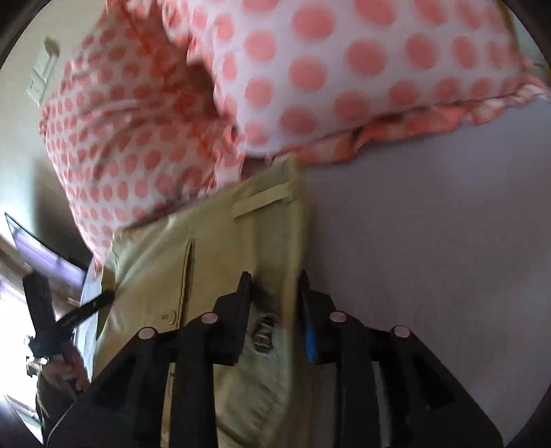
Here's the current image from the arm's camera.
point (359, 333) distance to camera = 6.7 centimetres
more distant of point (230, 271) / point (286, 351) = point (230, 271)
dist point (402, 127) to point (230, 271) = 18.7 centimetres
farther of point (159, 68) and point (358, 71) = point (159, 68)
